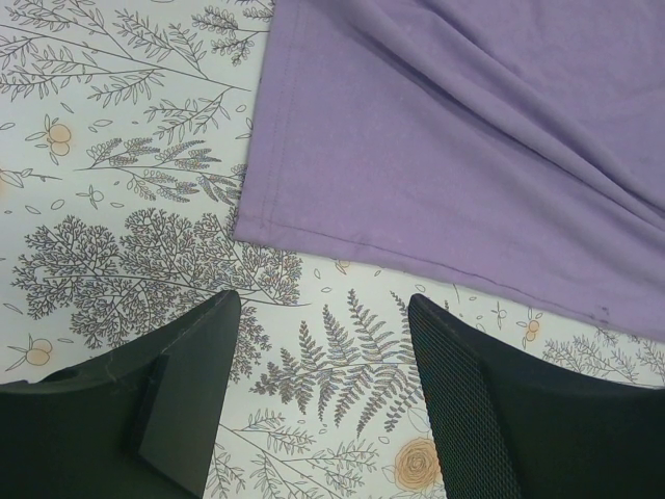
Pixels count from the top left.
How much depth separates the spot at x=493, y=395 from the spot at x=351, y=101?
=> About 182 mm.
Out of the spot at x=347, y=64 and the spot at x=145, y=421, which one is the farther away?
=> The spot at x=347, y=64.
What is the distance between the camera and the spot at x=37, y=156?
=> About 211 mm.
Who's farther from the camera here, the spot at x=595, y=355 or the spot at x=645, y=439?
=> The spot at x=595, y=355.
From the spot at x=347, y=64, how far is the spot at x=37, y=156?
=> About 182 mm.
